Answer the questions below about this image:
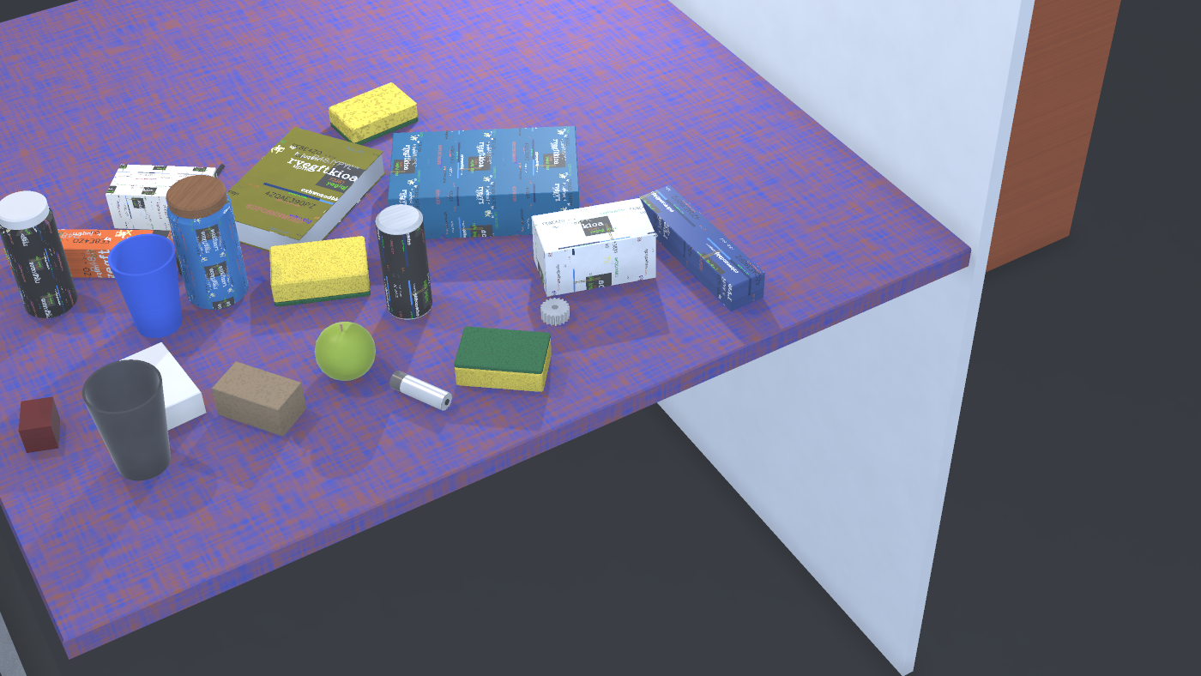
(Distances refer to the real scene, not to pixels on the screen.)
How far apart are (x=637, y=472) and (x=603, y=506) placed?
3.91 inches

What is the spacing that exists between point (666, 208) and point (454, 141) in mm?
287

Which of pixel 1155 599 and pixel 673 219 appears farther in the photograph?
pixel 1155 599

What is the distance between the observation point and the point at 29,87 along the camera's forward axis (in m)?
2.299

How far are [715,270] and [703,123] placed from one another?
354 millimetres

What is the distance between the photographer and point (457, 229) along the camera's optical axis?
2028 millimetres

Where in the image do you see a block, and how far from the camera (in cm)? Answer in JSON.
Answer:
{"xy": [39, 425], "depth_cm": 176.1}

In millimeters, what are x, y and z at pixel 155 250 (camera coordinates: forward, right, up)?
(1896, -508, 100)

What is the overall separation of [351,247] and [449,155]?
0.595 ft

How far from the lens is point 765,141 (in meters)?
2.175

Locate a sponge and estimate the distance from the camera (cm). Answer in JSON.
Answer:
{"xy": [373, 114], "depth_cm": 218.4}

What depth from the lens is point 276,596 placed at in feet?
8.879

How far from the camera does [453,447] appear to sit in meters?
1.773

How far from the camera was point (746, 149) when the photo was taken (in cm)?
216.3

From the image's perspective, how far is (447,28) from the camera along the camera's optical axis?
2394 mm

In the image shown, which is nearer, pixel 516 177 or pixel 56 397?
pixel 56 397

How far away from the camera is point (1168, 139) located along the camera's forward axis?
141.73 inches

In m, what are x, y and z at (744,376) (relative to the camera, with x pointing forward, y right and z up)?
(2.673, 0.231, -0.061)

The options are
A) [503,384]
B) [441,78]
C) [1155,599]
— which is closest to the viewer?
[503,384]
